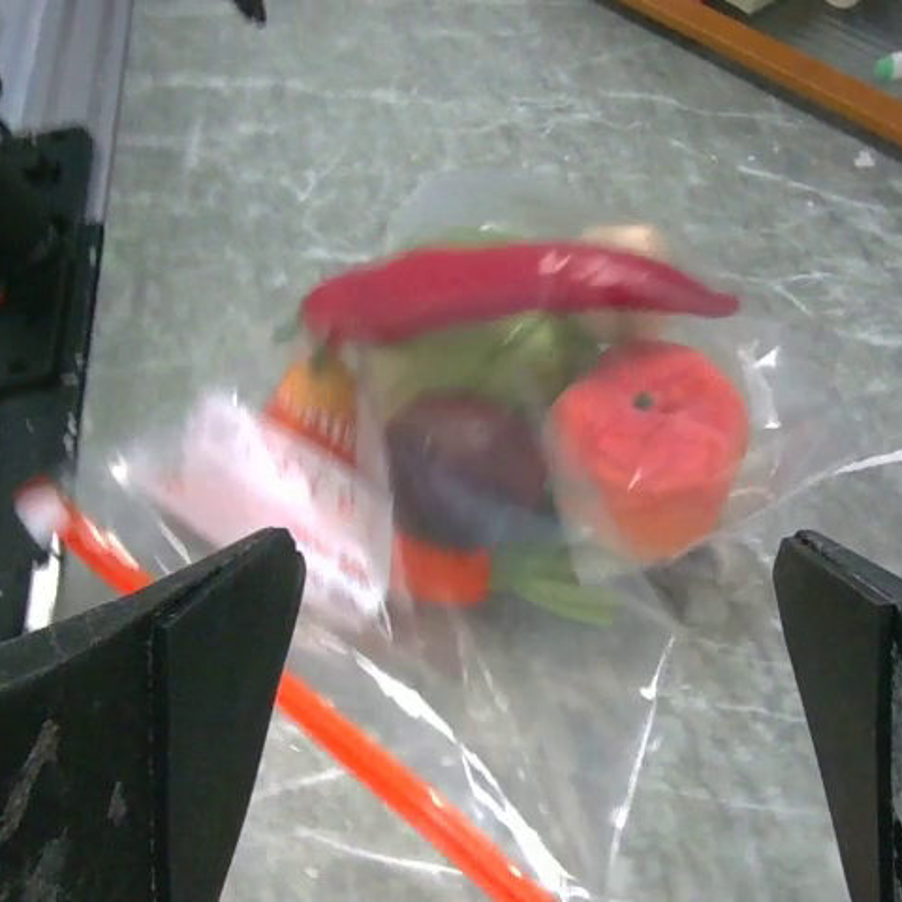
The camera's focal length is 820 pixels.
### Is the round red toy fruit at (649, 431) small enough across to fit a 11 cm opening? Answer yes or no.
yes

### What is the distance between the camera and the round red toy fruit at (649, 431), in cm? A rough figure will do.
around 28 cm

